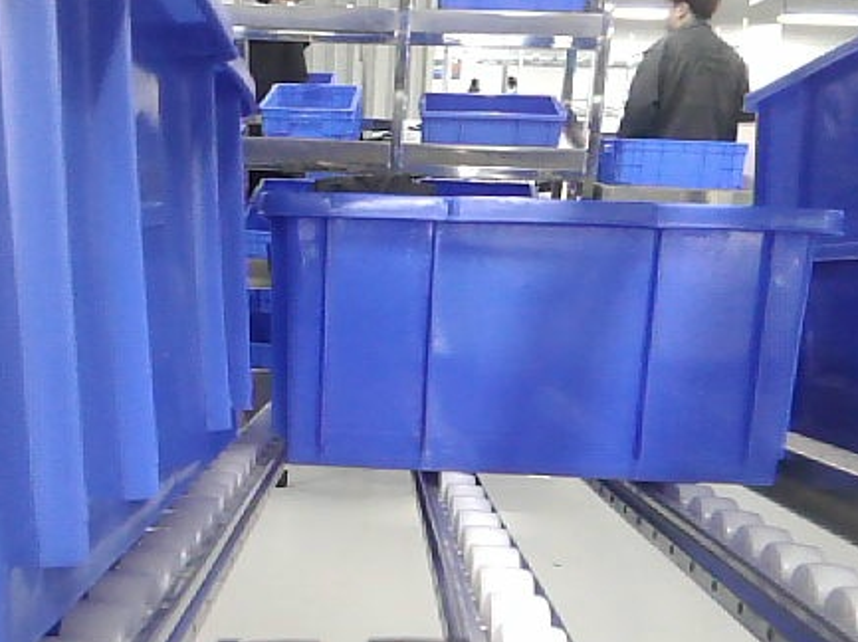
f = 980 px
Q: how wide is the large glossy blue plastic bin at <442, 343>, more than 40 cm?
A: no
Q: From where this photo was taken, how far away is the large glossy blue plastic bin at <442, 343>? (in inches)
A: About 23.9 in from the camera.
